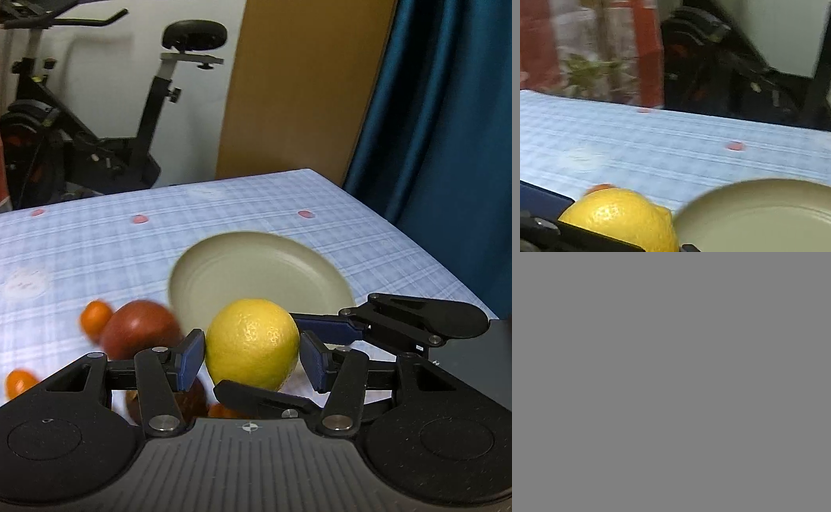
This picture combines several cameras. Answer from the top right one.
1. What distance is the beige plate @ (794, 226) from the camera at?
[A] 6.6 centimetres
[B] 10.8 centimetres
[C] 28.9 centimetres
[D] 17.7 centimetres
C
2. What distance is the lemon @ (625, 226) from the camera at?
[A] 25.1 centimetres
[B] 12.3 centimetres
B
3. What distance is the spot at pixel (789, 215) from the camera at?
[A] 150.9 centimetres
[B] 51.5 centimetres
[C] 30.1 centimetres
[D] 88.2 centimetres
C
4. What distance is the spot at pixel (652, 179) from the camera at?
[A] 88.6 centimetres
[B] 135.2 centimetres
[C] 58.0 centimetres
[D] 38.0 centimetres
D
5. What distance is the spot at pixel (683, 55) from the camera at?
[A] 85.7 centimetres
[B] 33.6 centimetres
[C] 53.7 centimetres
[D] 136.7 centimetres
D
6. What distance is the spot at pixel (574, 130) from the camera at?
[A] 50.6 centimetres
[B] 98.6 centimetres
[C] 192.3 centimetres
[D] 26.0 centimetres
A
